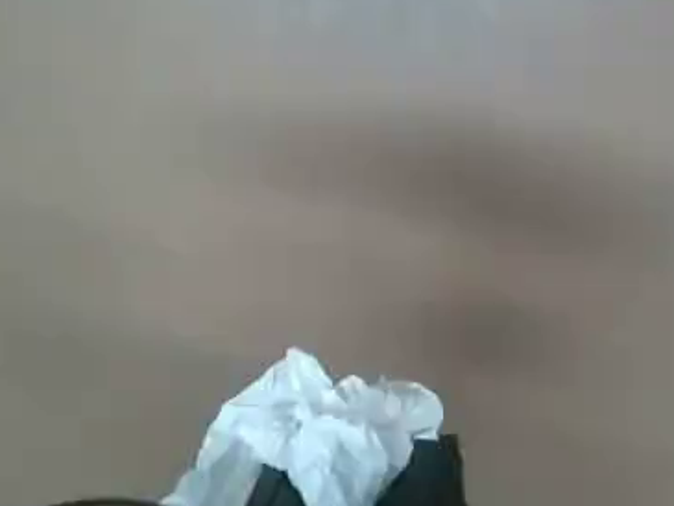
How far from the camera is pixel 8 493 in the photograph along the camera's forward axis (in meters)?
0.380

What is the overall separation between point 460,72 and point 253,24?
8.6cm

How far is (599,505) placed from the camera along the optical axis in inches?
12.99

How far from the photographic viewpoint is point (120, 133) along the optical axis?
31.6 centimetres

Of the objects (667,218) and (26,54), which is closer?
(667,218)

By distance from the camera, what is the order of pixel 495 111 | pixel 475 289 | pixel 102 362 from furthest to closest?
pixel 102 362 → pixel 475 289 → pixel 495 111

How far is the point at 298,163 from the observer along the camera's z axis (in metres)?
0.307

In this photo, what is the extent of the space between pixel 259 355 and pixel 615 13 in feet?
0.698

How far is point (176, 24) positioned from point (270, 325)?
0.135 metres

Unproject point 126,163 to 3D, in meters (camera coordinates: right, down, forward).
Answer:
(-0.090, -0.039, 0.320)

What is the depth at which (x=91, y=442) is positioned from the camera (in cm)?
36.4

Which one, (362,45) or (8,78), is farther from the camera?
(8,78)

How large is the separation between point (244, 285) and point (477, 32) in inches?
5.85

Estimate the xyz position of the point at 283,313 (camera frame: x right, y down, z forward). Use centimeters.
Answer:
(-2.3, 2.7, 32.8)

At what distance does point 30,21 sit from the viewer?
0.309 m

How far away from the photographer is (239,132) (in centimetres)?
30.8

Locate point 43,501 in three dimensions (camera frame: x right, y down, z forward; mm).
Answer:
(-148, 126, 378)

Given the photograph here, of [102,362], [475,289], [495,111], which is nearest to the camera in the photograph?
[495,111]

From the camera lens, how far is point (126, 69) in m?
0.308

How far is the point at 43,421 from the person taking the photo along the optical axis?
1.196 feet

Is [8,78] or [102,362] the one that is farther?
[102,362]

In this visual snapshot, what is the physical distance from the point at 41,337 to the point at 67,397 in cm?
3.3

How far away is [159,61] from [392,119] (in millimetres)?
100
